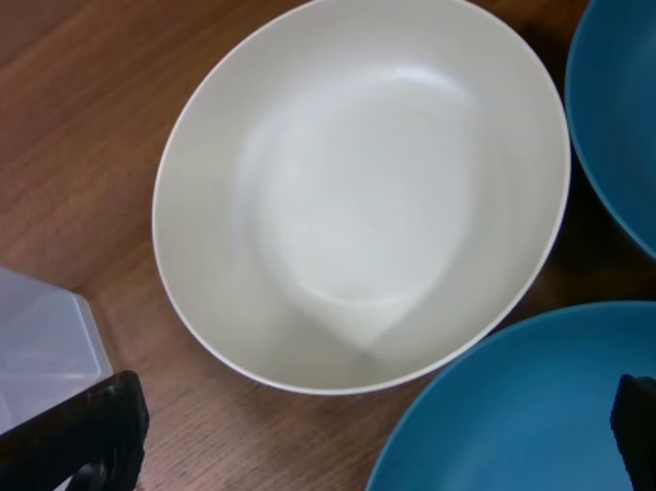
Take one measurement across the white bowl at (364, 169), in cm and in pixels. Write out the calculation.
True size ≈ 20.2 cm
Edge pixels: (205, 346), (516, 35)
Size in the image = sqrt((516 - 205)^2 + (346 - 35)^2) = 440 px
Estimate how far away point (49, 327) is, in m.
0.252
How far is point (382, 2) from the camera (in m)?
0.266
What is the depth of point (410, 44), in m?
0.275
